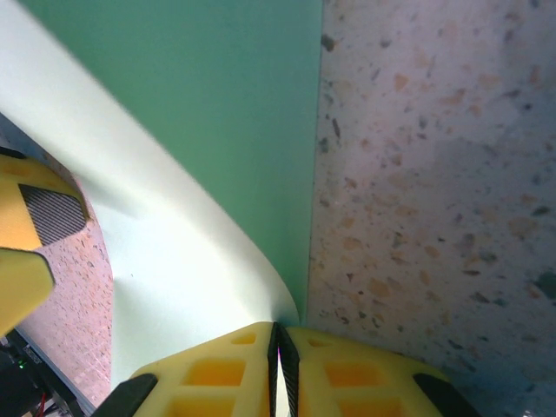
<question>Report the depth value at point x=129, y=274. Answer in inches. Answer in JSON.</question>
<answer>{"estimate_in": 5.5}</answer>
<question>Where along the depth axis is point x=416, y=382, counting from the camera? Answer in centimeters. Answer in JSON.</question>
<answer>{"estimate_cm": 5.9}</answer>
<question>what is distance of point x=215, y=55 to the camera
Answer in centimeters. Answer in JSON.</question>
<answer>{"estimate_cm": 6.7}</answer>
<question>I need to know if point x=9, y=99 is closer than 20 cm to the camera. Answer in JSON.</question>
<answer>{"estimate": true}</answer>
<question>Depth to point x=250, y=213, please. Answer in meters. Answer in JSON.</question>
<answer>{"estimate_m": 0.080}</answer>
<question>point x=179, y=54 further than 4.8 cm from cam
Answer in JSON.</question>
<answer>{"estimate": true}</answer>
